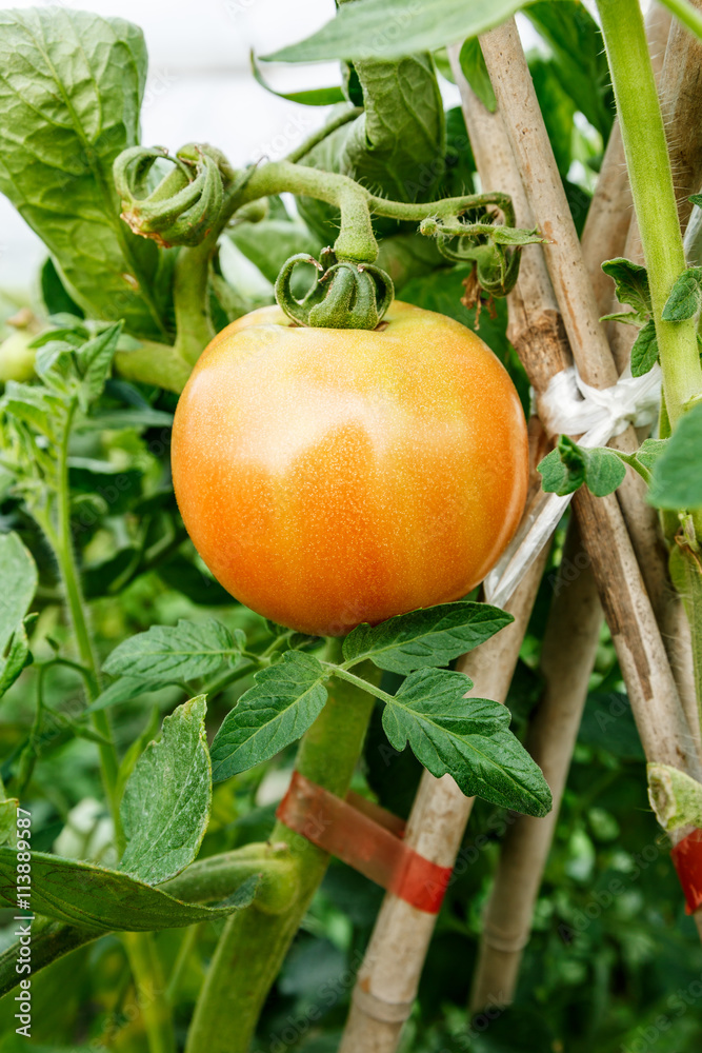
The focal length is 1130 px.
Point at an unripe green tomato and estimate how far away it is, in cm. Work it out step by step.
Pixel: (348, 465)
Opposite edges: (175, 475), (525, 456)
Size in pixels = sqrt((525 - 175)^2 + (475 - 456)^2) = 351 px
Real size ≈ 7.1 cm
Distance from the camera = focal length * real size / size in pixels = 1130 * 7.1 / 351 = 22.9 cm
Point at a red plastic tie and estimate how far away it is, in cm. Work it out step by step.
Pixel: (364, 841)
Opposite edges: (288, 791), (442, 894)
Size in pixels = sqrt((442 - 288)^2 + (894 - 791)^2) = 185 px
Real size ≈ 4.7 cm
Distance from the camera = focal length * real size / size in pixels = 1130 * 4.7 / 185 = 28.7 cm
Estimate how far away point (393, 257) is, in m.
0.296
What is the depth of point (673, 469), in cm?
17.4
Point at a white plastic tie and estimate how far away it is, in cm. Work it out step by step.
Pixel: (593, 432)
Opposite edges: (487, 600), (626, 369)
Size in pixels = sqrt((626 - 487)^2 + (600 - 369)^2) = 270 px
Real size ≈ 6.1 cm
Distance from the camera = focal length * real size / size in pixels = 1130 * 6.1 / 270 = 25.5 cm
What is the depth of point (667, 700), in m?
0.254
